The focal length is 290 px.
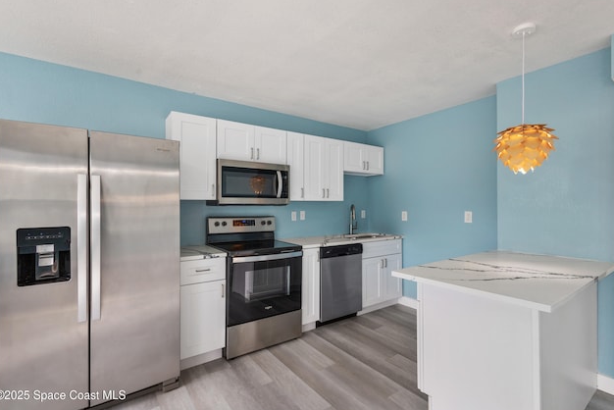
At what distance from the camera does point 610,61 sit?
2.07 metres

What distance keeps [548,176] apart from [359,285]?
83.5 inches

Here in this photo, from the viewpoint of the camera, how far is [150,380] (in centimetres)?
205

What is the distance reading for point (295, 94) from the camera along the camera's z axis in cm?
299

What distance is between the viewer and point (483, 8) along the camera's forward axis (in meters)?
1.65

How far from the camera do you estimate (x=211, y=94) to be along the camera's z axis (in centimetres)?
298

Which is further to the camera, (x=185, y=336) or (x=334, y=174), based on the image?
(x=334, y=174)

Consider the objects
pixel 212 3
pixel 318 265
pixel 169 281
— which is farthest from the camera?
pixel 318 265

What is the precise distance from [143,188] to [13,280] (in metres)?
0.85

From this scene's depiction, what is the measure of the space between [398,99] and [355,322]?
258 centimetres

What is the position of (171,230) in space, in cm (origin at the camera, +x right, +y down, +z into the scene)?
(-101, 18, 213)

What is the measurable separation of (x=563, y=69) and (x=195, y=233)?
352 centimetres

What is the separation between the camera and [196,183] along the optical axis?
2.66 metres

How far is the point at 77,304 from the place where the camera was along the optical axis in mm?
1806

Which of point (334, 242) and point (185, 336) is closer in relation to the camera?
point (185, 336)

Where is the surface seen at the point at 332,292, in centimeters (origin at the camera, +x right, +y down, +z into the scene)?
(28, 98, 322)

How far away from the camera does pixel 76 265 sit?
1.81m

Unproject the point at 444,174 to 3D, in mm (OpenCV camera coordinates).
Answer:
(1664, -374, 3469)

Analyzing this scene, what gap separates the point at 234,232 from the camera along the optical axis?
3116 mm

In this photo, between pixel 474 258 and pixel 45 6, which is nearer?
pixel 45 6

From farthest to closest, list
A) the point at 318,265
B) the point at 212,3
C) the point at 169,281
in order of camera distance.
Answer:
the point at 318,265 > the point at 169,281 > the point at 212,3

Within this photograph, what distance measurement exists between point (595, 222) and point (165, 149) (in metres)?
3.23

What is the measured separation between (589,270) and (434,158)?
2.02 m
